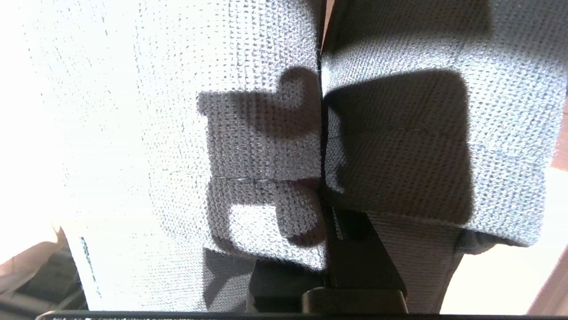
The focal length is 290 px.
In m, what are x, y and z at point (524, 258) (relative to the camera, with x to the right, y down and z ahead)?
(0.358, 0.147, 0.428)

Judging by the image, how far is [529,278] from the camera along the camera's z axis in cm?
43.5

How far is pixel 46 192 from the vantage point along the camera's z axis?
49.6 cm

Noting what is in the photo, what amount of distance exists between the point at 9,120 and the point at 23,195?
0.433ft

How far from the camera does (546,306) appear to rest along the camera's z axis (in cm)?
42.6

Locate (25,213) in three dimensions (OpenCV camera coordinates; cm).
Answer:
(-46.9, 9.6, 50.8)

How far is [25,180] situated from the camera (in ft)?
1.61

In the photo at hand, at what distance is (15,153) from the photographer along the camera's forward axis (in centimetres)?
48.0

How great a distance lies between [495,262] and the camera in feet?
1.43

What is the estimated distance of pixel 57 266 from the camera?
15.83 inches

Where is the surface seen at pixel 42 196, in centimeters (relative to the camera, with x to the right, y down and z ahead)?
(-42.8, 6.3, 49.6)

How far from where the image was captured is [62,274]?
39.9 centimetres

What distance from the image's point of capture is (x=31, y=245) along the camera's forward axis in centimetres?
52.4
